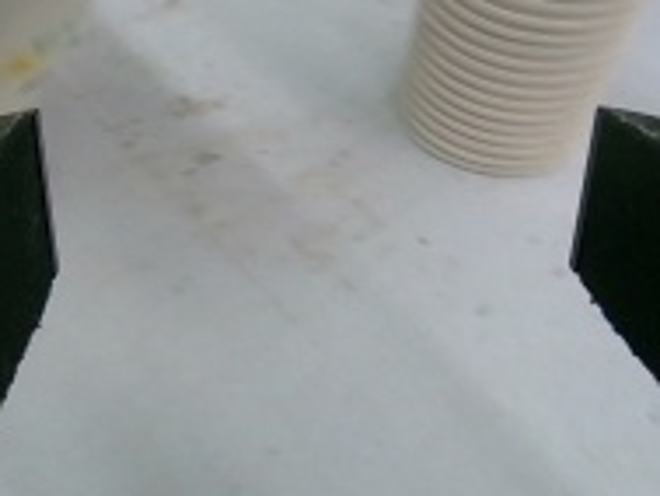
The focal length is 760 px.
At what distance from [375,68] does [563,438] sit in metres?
0.171

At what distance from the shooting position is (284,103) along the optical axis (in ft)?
0.989

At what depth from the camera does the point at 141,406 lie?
20.9cm

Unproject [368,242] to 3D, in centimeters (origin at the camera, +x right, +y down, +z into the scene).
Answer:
(1.2, -0.2, 25.8)

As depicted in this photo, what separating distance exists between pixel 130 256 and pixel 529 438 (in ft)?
0.428

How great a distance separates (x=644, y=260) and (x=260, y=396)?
5.36 inches

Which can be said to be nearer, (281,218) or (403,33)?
(281,218)

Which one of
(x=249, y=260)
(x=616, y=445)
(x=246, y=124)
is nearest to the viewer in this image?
(x=616, y=445)

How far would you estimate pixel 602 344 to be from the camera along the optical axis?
9.45 inches

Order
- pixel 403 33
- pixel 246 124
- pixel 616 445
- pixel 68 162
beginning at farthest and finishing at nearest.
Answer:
pixel 403 33 → pixel 246 124 → pixel 68 162 → pixel 616 445

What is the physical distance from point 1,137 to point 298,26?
26.1cm

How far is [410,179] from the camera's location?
27.9 centimetres

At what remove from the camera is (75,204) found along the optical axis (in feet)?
0.837

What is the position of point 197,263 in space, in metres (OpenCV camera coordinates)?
(-0.043, 0.005, 0.244)

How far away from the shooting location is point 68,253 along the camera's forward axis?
0.793 feet

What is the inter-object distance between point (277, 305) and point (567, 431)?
0.089m

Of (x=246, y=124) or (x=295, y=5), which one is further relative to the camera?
(x=295, y=5)

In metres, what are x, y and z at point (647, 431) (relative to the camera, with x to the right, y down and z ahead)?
(0.087, 0.050, 0.222)

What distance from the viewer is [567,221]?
0.273 meters

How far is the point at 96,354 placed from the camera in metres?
0.219

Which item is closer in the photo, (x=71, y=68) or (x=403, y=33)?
(x=71, y=68)

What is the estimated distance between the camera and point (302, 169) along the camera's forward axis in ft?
0.910

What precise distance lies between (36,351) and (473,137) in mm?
163
